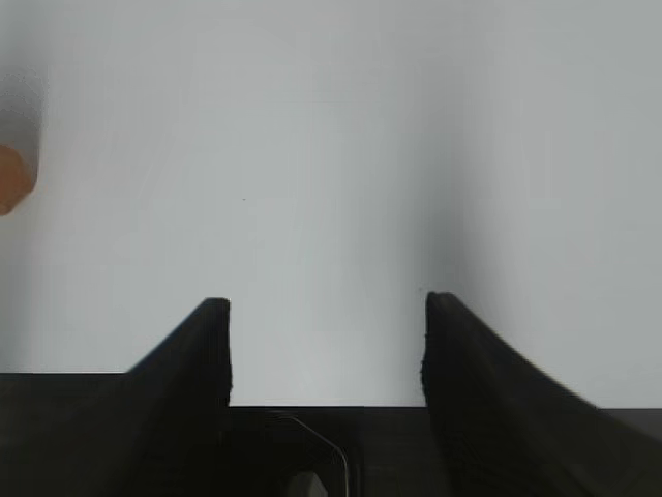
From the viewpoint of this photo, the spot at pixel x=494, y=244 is 0.40m away.
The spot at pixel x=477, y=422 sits 0.08m from the camera.
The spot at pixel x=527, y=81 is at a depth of 0.42m.
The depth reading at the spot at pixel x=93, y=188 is 0.44m.
